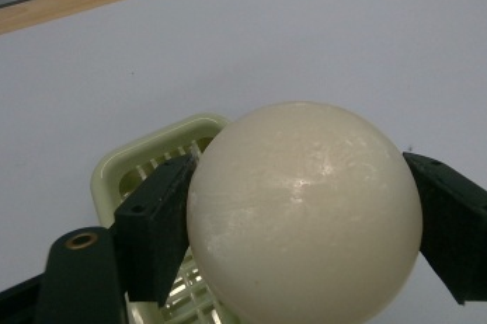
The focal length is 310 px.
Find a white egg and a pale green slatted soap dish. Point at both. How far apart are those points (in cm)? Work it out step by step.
White egg: pixel (305, 209), depth ≈ 7.2 cm
Pale green slatted soap dish: pixel (192, 306), depth ≈ 14.9 cm
Gap across the image ≈ 7.6 cm
Depth gap = 14.9 − 7.2 = 7.7 cm
Straight-line distance = √(gap across the image² + depth gap²) = √(7.6² + 7.7²) = 10.8 cm
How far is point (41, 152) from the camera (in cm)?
20.6
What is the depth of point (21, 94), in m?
0.228
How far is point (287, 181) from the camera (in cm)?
7.5
